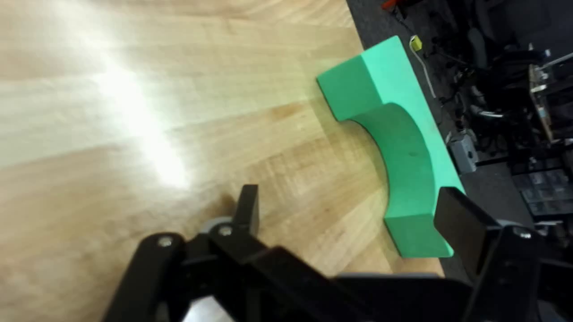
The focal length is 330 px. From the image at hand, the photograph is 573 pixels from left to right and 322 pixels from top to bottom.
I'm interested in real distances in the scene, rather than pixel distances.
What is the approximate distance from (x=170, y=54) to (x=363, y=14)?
290.6 centimetres

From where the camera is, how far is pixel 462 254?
0.135m

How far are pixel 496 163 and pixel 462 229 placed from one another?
14.921 ft

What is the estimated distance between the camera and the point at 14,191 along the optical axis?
104 millimetres

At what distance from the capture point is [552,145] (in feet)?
12.164

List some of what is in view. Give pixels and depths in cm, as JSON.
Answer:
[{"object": "green block", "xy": [409, 165], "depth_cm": 25.3}]

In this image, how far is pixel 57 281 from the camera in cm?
10.6

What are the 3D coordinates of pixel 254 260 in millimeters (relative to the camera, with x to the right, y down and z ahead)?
(-9, 27, 90)

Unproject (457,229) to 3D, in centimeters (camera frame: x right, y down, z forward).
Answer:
(7.3, 2.9, 14.0)

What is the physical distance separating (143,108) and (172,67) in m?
0.026

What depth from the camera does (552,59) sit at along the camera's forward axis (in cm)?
387.9

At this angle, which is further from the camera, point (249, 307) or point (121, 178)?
point (121, 178)

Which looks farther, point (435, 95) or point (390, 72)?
point (435, 95)

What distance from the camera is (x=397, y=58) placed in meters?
0.239

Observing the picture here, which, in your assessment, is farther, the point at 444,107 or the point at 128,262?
the point at 444,107

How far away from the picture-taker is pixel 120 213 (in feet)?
0.405

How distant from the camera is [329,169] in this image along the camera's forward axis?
0.215 meters

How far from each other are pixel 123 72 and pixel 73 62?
0.058 ft
